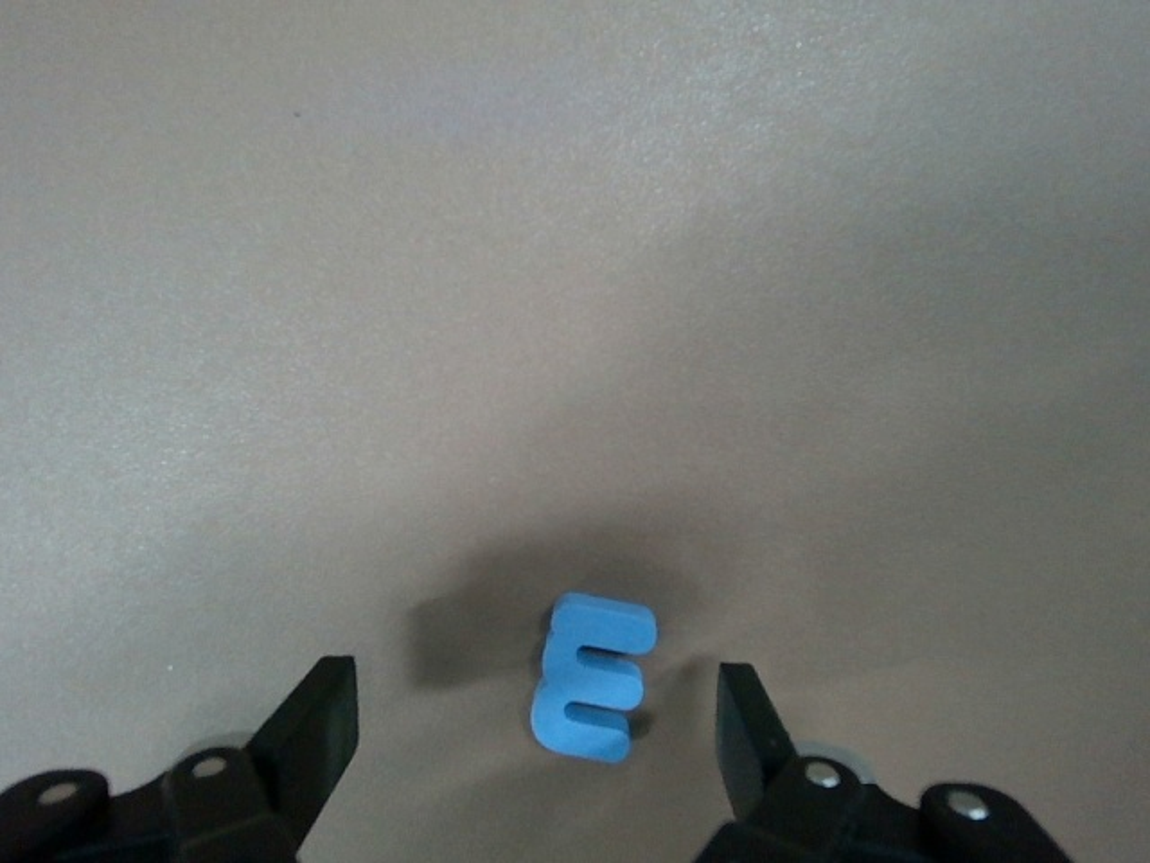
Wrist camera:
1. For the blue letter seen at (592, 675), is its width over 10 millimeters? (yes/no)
Yes.
